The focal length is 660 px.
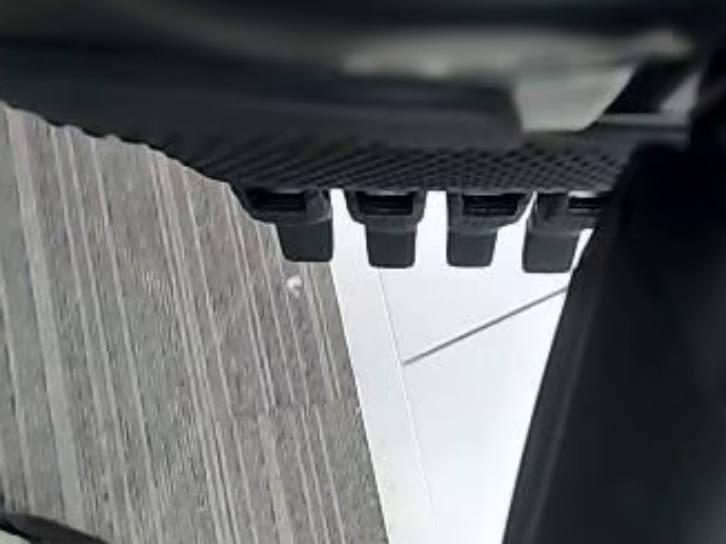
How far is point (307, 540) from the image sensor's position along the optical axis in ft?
2.056

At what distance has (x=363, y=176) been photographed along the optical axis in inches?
3.41

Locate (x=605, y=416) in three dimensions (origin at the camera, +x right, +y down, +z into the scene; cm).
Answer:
(2.1, 1.2, 5.4)

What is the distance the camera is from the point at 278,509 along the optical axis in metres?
0.624

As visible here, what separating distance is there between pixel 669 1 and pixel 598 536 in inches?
1.63

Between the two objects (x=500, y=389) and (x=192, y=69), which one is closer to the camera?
(x=192, y=69)

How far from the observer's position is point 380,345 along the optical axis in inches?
25.70

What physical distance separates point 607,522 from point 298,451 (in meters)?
0.625

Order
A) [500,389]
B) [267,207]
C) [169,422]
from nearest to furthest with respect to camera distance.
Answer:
[267,207] < [500,389] < [169,422]

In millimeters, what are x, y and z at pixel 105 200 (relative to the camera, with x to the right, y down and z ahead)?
(-237, -64, 649)

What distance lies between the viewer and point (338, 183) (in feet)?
0.302

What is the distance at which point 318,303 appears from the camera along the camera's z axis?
714 mm

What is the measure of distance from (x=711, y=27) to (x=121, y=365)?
2.024 feet

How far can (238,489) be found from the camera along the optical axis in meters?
0.615

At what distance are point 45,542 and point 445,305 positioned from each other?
1.183ft

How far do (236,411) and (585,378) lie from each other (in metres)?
0.610

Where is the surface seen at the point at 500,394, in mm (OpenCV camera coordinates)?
(106, 94, 498)

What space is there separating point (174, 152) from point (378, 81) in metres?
0.035

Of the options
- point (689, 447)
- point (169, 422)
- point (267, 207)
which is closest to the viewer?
point (689, 447)

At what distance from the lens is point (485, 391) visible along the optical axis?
1.681 feet

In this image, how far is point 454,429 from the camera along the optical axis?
55.4 centimetres

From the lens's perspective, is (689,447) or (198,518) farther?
(198,518)

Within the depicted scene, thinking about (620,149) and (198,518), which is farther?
(198,518)
